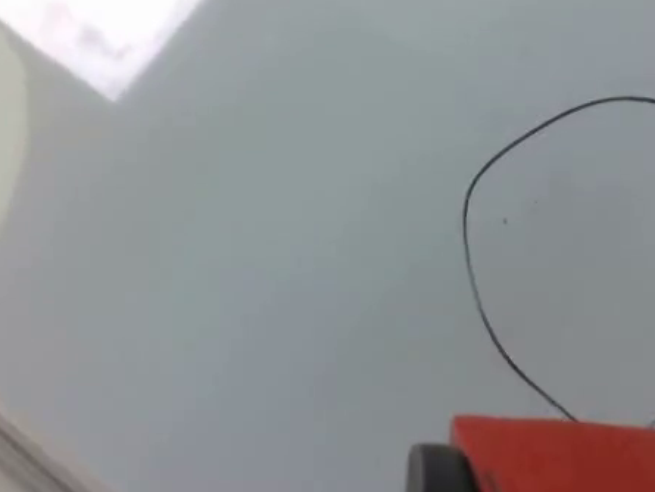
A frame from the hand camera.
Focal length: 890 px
| range to the spot at pixel x=172, y=84 | 15.1 in |
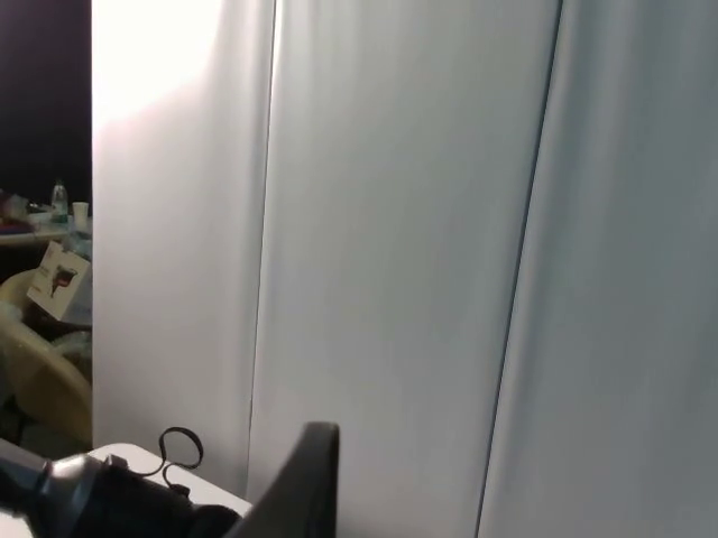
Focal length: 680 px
| range to the spot at pixel x=528, y=251 | 29.4 in |
